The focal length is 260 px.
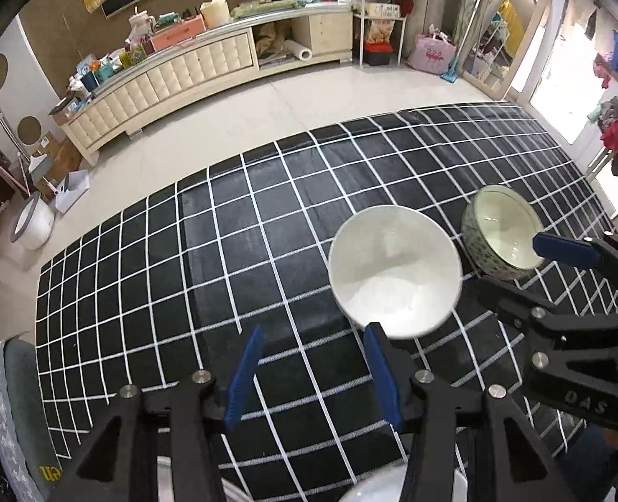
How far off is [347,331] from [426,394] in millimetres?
164

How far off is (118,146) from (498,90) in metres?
2.402

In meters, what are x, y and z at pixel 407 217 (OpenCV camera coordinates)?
(0.087, -0.030, 0.214)

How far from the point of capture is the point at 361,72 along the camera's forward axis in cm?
123.9

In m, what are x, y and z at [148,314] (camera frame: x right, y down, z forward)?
(-0.183, 0.071, 0.242)

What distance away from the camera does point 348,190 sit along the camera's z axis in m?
0.295

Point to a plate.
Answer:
(240, 500)

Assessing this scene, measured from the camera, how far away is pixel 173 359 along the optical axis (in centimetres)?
22.0

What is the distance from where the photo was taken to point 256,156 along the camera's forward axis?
33.0 cm

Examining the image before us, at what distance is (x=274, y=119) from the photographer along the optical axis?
3.438ft

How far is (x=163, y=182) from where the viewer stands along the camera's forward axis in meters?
0.934

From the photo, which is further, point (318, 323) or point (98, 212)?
point (98, 212)

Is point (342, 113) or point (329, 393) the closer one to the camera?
point (329, 393)

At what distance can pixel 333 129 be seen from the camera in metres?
0.345

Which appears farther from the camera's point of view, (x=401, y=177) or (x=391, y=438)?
(x=401, y=177)

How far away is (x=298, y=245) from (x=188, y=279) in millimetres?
127

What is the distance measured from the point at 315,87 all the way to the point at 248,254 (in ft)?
4.122

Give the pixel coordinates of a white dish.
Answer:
[358, 498]

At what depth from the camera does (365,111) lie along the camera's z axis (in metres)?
1.051
